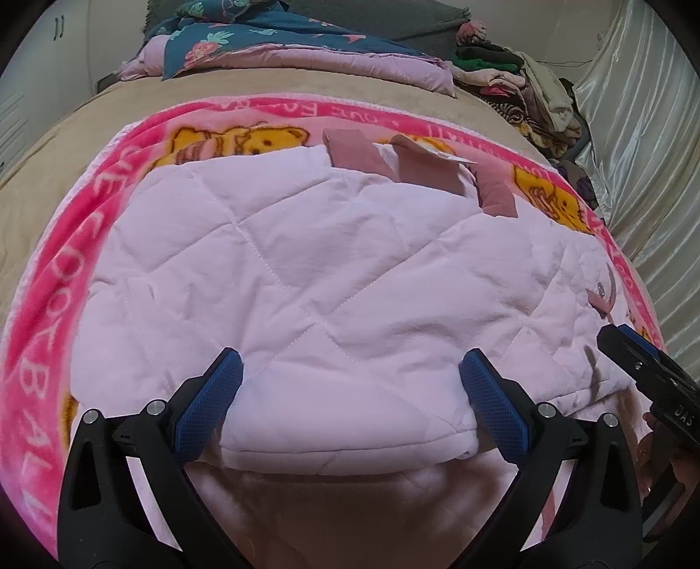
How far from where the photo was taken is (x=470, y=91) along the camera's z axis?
4.011 feet

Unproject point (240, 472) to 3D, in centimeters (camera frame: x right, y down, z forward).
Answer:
(-4.9, 8.7, 8.9)

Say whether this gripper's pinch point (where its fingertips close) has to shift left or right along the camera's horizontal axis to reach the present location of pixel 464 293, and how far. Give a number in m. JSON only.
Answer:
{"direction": "right", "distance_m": 0.052}

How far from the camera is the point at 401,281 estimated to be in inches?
4.57

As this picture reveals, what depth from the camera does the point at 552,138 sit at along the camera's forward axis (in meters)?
1.190

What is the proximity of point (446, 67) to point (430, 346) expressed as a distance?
4.322 ft

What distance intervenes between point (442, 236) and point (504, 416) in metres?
0.095

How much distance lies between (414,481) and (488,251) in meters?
0.128

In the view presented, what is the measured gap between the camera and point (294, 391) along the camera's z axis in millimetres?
86

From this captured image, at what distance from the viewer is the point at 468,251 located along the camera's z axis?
0.131m

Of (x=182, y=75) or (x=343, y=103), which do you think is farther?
(x=182, y=75)

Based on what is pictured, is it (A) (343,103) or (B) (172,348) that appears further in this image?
(A) (343,103)

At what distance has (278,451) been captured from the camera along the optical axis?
0.075m

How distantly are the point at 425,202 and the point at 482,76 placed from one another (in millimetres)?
1592

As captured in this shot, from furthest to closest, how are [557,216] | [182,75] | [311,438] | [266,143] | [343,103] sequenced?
[182,75] → [343,103] → [557,216] → [266,143] → [311,438]

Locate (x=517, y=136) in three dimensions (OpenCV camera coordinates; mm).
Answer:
(622, -525, 755)

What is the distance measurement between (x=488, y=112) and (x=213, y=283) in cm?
119.5

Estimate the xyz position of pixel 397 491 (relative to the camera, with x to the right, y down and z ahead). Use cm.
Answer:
(2.3, 10.3, 9.8)

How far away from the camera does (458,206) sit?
0.156m

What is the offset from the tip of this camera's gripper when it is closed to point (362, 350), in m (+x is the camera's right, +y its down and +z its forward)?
(0.005, -0.008, -0.033)

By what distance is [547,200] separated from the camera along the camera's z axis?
0.421m

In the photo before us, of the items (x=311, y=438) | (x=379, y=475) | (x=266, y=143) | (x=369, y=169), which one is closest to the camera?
(x=311, y=438)

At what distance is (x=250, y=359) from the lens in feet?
0.310

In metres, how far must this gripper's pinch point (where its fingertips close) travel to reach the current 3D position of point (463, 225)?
0.093

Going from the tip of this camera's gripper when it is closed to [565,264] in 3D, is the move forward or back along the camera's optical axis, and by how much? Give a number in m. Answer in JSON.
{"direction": "forward", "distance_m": 0.020}

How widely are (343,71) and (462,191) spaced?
0.838 m

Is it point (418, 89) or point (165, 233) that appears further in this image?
point (418, 89)
